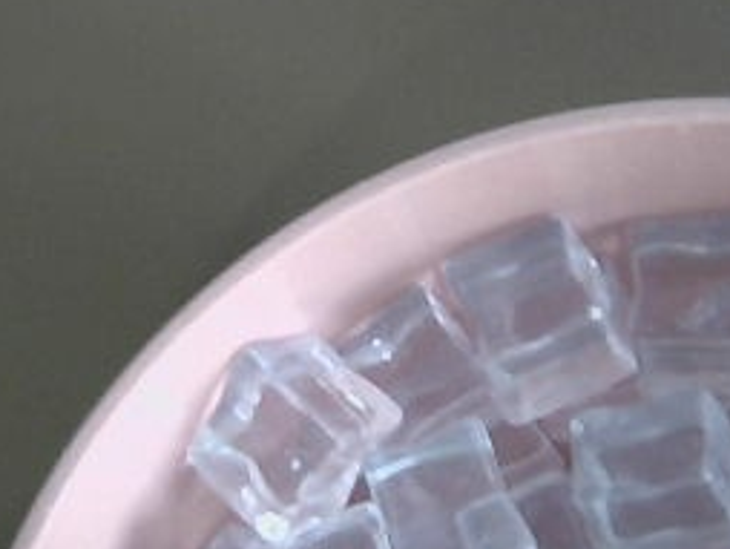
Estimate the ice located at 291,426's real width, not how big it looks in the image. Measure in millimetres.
It's about 26 mm across.
